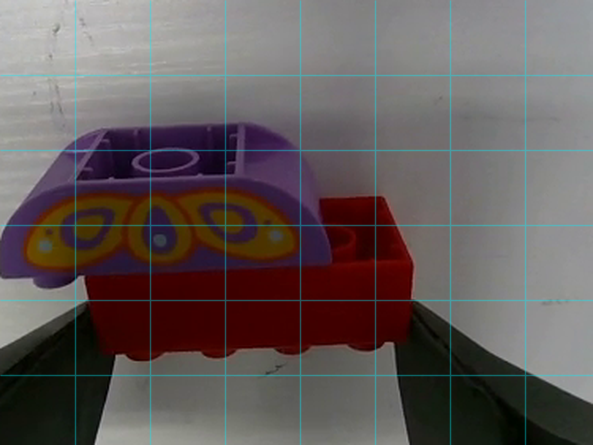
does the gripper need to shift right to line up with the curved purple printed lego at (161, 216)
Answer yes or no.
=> No
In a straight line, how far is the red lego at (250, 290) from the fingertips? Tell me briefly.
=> 28 millimetres.
